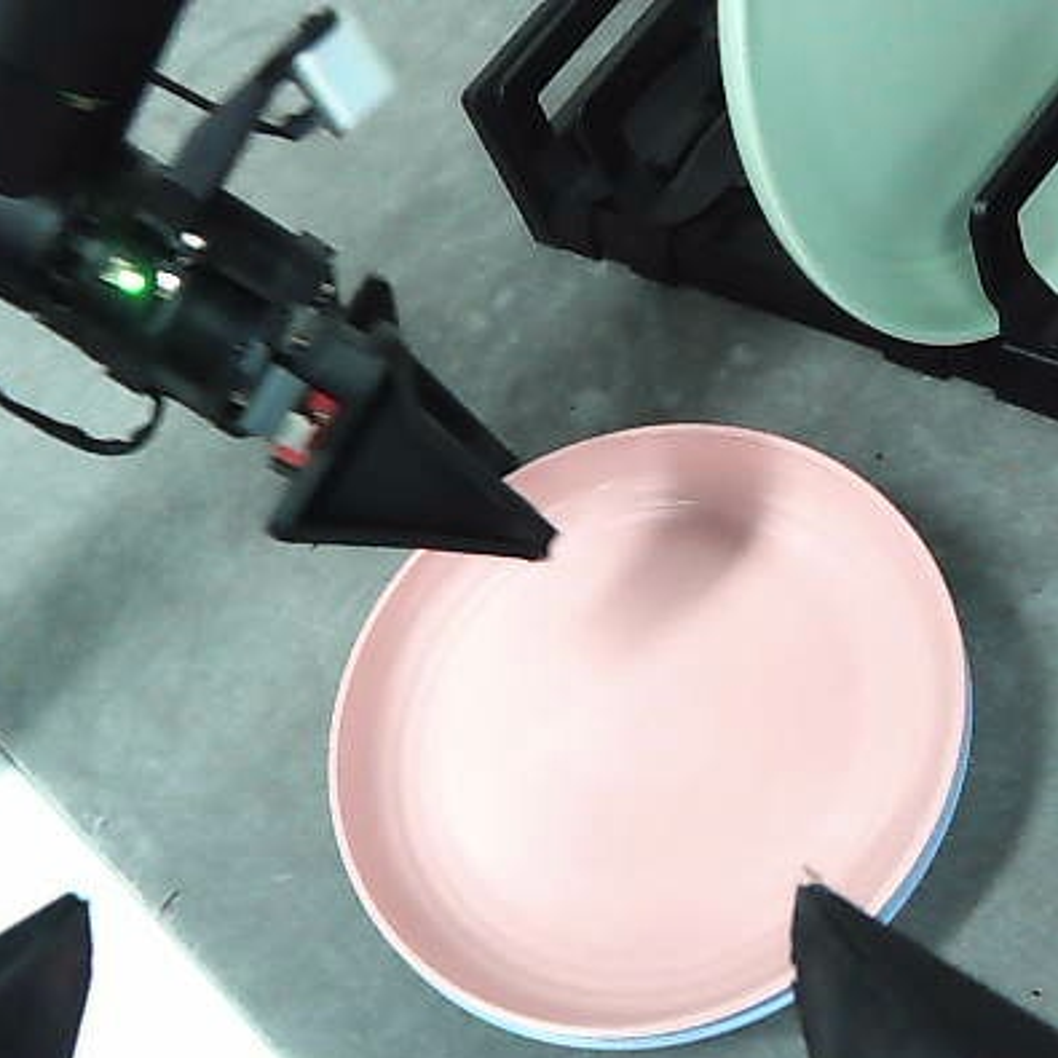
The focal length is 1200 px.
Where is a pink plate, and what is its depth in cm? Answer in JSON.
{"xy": [662, 753], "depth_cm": 38.3}
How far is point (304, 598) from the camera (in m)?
0.500
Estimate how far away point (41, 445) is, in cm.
64.0
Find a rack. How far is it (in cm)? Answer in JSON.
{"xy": [609, 121], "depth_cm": 46.5}
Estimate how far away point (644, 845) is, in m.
0.371
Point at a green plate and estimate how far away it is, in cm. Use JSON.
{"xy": [903, 137], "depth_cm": 36.5}
